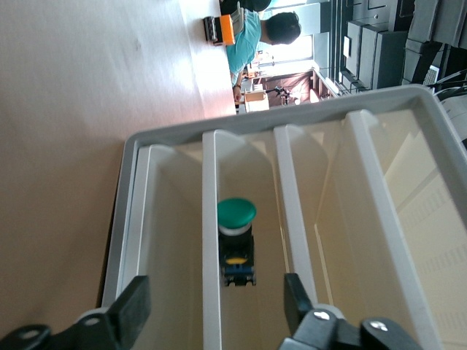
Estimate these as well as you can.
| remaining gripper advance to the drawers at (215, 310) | 2.9 centimeters |
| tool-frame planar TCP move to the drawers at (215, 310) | 0.4 centimeters to the left, then 3.3 centimeters down |
